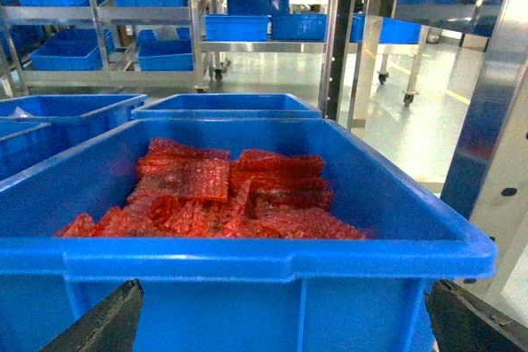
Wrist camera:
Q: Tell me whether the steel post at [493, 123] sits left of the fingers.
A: No.
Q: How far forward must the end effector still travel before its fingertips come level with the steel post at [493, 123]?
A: Approximately 0.198 metres.
